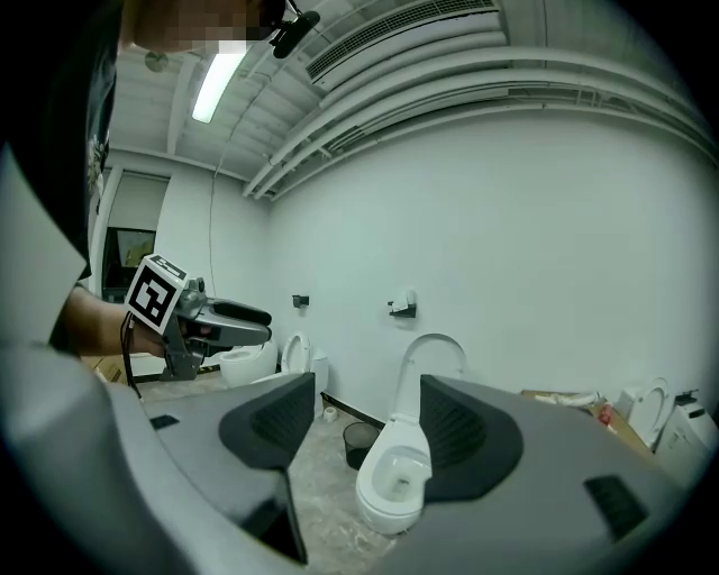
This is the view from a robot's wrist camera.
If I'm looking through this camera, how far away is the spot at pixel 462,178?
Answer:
Estimated at 90.4 cm.
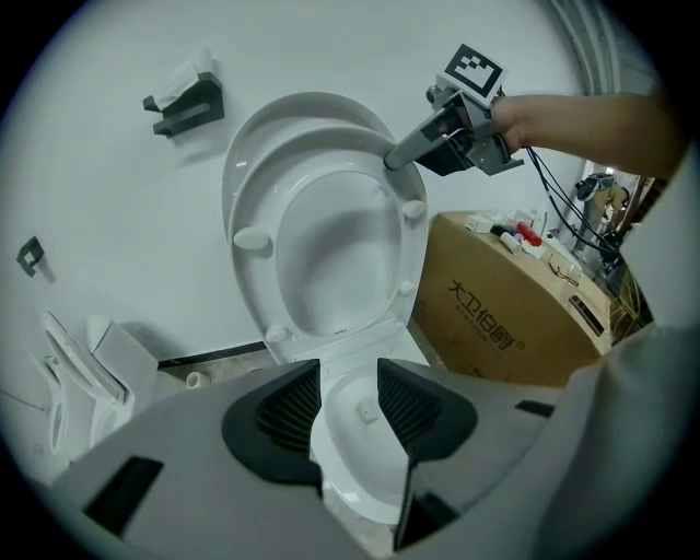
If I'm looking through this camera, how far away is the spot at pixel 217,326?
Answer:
Estimated at 65.8 cm.
